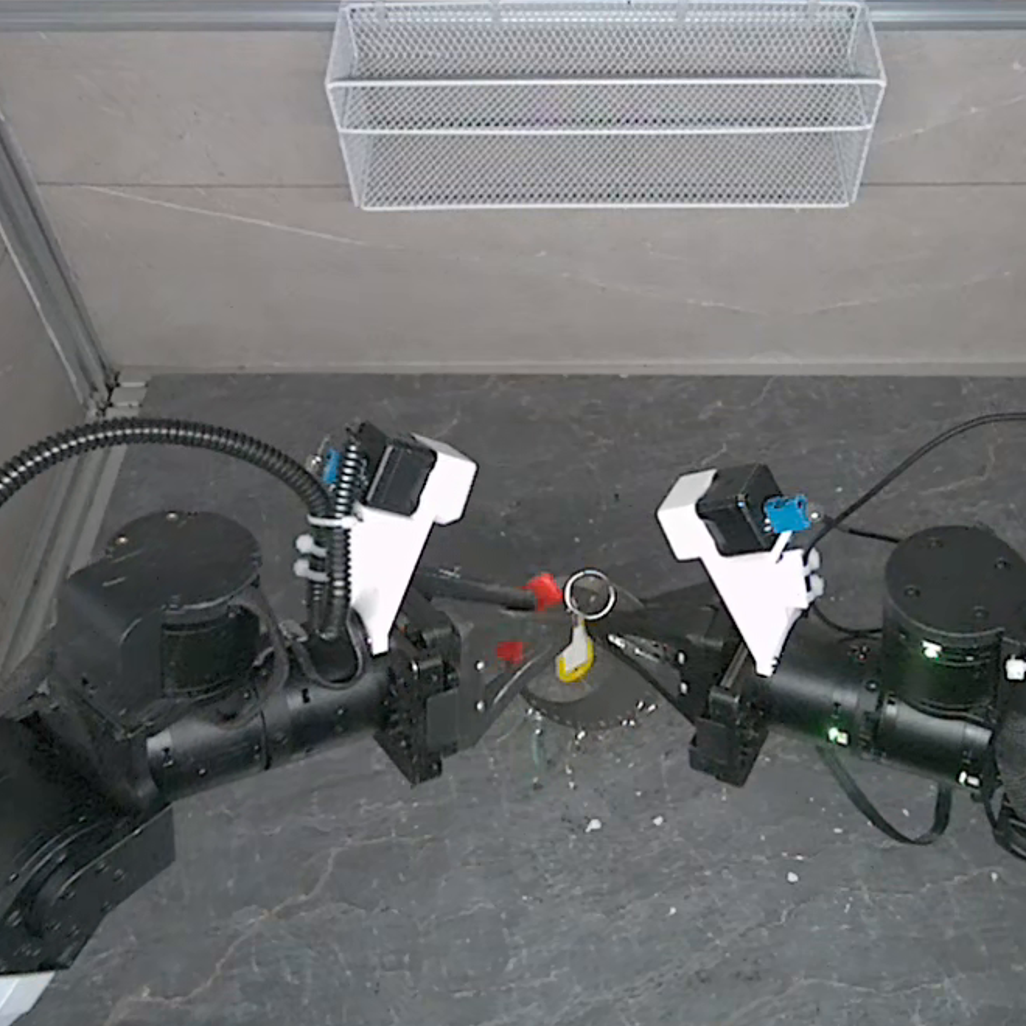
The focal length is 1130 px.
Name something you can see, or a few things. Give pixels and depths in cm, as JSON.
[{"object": "white wire mesh basket", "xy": [762, 115], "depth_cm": 90.0}]
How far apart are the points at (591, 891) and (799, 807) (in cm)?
18.4
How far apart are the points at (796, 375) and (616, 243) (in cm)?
25.1
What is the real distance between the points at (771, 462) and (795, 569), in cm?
67.1
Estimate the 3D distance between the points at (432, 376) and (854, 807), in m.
0.782
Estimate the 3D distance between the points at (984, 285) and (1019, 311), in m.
0.062
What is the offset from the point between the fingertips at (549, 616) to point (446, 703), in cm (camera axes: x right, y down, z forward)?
-4.2, 2.9, -7.0
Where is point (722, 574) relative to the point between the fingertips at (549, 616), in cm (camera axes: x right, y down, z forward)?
7.9, -2.7, -6.4
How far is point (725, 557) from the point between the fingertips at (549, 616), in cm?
11.0
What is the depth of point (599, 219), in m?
1.116
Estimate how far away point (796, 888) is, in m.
0.881
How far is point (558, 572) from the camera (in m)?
1.071
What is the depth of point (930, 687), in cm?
46.2
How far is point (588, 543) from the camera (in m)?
1.091
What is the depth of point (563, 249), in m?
1.147
